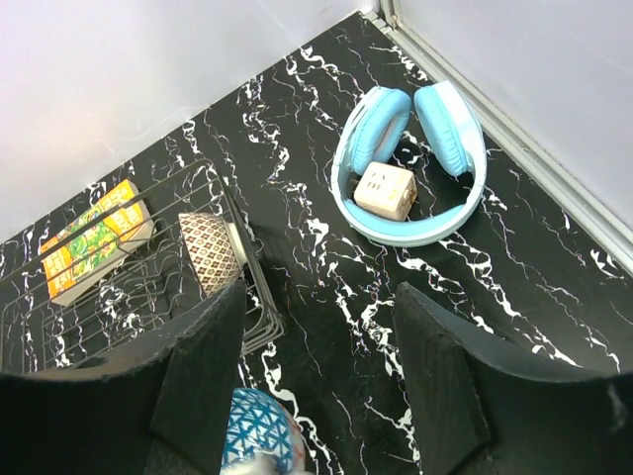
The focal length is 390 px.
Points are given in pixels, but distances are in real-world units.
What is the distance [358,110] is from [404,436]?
376mm

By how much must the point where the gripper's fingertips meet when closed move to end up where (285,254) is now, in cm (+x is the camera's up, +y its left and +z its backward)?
(0.1, 4.7, -38.9)

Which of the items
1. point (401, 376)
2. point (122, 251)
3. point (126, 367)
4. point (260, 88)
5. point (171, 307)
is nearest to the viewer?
point (126, 367)

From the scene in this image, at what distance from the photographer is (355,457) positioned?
0.411m

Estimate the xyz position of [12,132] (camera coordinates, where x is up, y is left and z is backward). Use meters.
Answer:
(0.175, 0.491, -0.610)

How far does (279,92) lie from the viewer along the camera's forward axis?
67.4cm

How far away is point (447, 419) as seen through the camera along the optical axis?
85mm

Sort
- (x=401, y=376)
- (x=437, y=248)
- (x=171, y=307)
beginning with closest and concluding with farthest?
(x=401, y=376)
(x=437, y=248)
(x=171, y=307)

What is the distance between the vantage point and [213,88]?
0.698 meters

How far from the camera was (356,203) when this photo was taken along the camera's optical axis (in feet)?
1.587

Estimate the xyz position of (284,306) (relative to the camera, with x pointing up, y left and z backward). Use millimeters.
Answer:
(-84, 47, -508)

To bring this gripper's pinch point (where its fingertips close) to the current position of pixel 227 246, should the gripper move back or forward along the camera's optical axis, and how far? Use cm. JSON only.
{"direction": "forward", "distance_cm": 30.7}

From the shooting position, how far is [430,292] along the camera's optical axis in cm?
45.5

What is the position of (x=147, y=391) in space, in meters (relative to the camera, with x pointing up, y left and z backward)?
(-0.026, 0.030, -0.067)

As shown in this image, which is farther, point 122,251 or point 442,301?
point 122,251

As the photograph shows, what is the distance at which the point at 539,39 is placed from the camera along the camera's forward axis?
411mm

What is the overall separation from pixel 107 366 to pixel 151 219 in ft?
2.025

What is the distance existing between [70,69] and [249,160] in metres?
0.295

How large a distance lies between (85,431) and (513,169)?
20.53 inches

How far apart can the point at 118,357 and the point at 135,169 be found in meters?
0.720

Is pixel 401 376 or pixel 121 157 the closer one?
pixel 401 376

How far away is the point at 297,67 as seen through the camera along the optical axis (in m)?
0.685

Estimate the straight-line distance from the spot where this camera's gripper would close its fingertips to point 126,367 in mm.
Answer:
85

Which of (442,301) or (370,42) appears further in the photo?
(370,42)

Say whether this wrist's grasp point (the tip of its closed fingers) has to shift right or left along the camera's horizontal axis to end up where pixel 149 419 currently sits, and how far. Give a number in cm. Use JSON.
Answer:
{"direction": "left", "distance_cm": 2.9}

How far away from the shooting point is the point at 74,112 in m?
0.627

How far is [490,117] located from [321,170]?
0.820 feet
